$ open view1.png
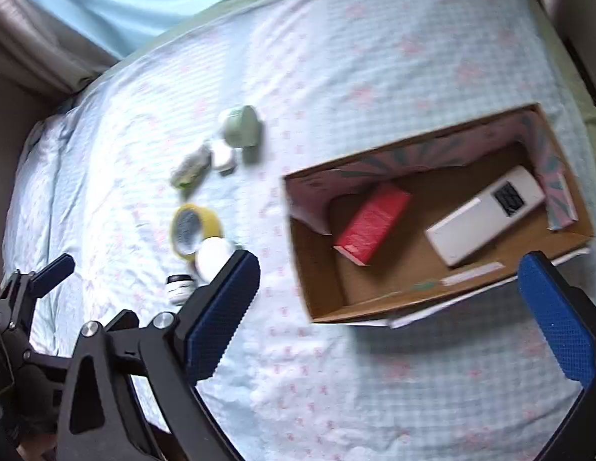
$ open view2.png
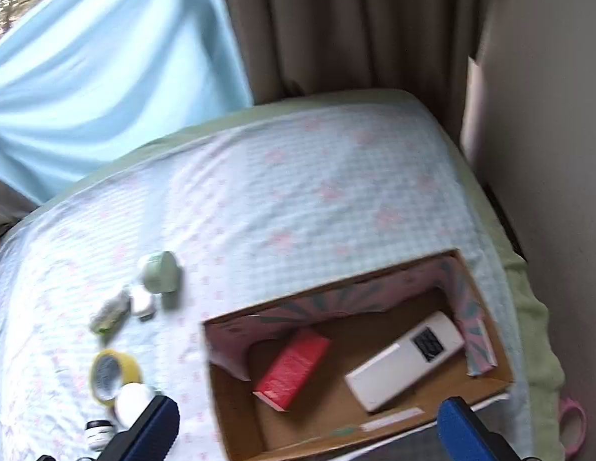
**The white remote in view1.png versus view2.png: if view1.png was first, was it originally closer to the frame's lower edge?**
no

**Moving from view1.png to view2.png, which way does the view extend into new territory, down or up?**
up

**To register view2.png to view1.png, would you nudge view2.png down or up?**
up

